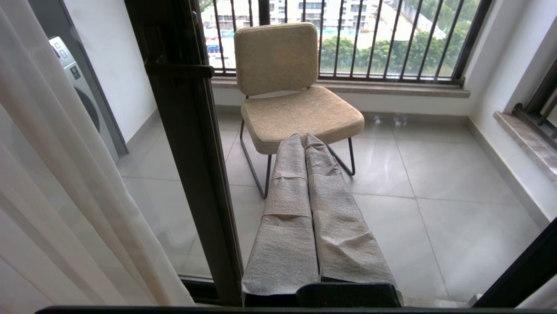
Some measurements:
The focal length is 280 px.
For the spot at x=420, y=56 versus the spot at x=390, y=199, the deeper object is the spot at x=420, y=56.
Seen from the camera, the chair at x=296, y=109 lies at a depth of 1.55 m.
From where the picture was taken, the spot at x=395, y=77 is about 1.95 m away.
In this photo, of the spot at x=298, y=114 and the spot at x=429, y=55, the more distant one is the spot at x=429, y=55.
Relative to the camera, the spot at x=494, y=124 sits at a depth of 1.67 m.
